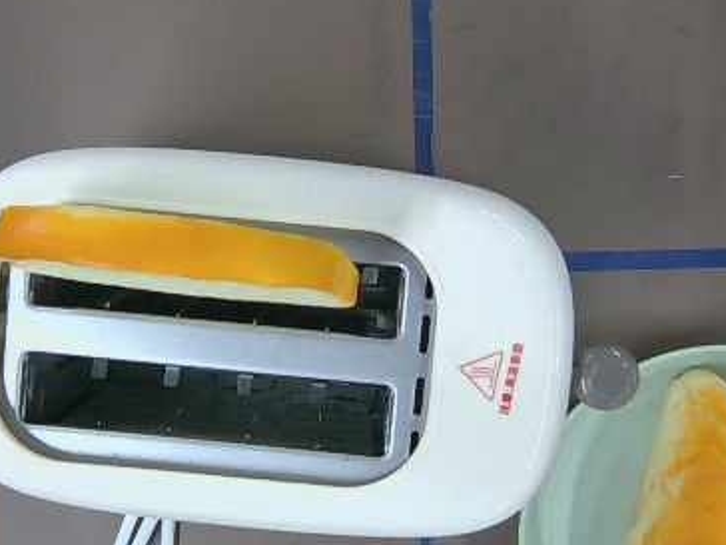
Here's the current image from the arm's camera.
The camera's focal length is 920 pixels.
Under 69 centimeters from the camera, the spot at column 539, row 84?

Yep

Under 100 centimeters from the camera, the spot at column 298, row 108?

Yep

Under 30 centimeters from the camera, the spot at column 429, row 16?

Nope

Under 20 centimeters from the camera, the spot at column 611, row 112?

Nope

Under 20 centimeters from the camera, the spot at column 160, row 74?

Nope

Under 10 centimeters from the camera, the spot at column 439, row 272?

Nope

